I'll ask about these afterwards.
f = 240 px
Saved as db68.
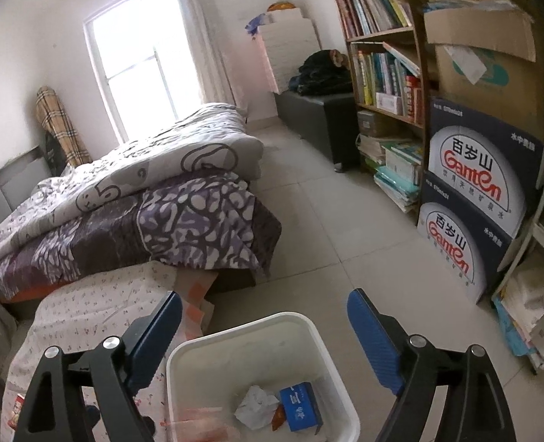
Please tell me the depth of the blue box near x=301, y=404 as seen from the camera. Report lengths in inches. 14.6 inches.
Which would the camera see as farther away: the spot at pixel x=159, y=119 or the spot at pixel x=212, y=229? The spot at pixel x=159, y=119.
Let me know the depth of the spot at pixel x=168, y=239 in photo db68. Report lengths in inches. 20.0 inches.
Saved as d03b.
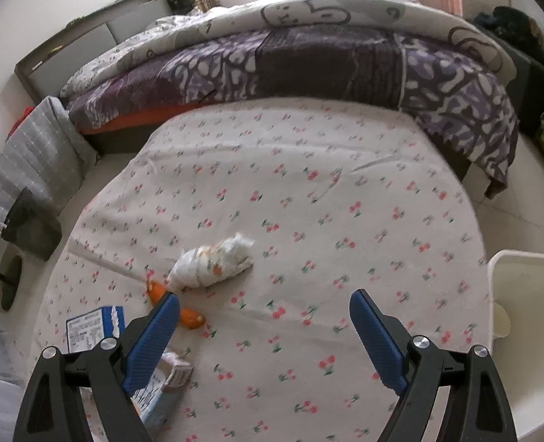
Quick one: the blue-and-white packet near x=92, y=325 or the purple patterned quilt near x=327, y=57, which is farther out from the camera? The purple patterned quilt.
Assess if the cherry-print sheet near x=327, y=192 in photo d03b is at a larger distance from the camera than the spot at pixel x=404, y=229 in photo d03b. Yes.
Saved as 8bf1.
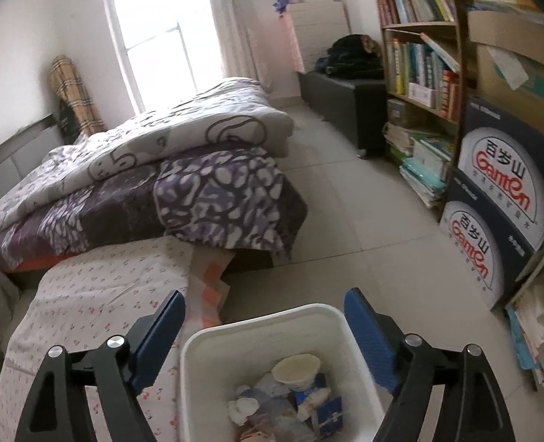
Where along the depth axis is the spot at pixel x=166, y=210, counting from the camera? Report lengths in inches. 18.9 inches.
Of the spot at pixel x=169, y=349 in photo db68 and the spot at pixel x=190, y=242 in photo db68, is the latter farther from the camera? Yes.
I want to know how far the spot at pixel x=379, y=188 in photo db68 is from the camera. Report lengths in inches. 39.6 inches.
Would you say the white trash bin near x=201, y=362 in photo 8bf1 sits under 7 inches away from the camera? No.
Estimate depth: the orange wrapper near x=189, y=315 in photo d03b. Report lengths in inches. 7.4 inches.
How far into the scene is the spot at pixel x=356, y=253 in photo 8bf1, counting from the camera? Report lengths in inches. 26.8 inches.
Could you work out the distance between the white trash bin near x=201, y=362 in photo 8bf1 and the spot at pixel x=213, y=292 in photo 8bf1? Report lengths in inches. 7.0 inches.
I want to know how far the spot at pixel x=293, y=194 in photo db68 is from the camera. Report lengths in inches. 43.9 inches.
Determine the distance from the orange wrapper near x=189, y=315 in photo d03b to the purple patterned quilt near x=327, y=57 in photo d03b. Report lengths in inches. 16.8 inches.
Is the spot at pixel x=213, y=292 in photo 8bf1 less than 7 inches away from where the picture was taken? No.
